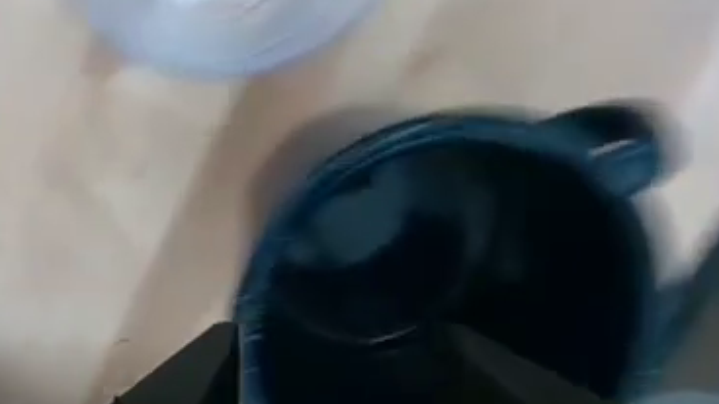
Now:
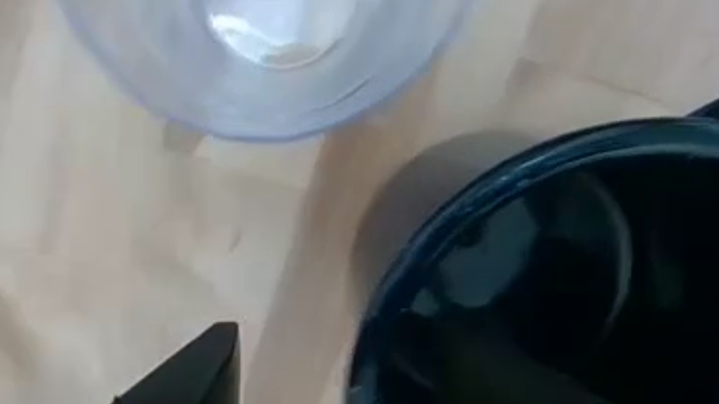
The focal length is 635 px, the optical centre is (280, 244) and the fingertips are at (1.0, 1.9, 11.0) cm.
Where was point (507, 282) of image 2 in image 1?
[376, 234]
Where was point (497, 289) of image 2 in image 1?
[368, 245]
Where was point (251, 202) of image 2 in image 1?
[159, 136]
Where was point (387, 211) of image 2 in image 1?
[283, 162]
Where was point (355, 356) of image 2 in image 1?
[241, 289]
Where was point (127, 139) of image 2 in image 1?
[48, 56]
